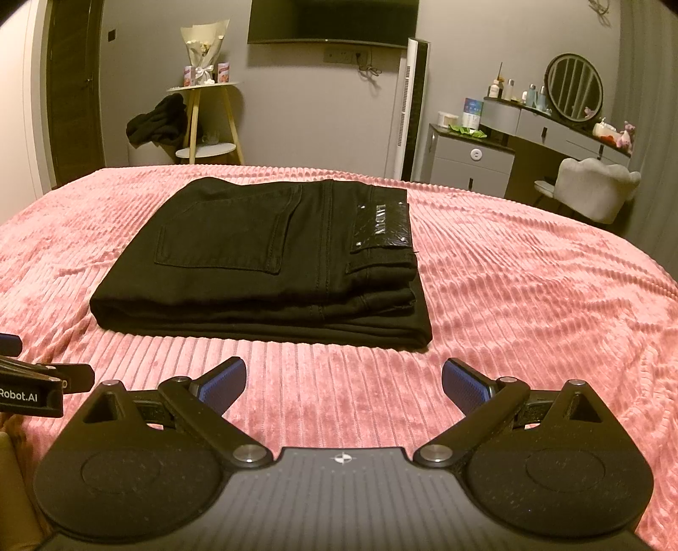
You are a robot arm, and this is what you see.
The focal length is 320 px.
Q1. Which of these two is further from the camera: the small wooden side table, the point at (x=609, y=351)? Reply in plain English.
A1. The small wooden side table.

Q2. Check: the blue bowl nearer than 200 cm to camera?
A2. I'd need a view that shows the blue bowl, and this one doesn't.

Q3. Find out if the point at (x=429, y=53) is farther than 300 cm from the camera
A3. no

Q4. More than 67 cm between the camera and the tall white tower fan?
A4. yes

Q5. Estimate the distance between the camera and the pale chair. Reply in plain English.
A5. I'd say 105 cm.

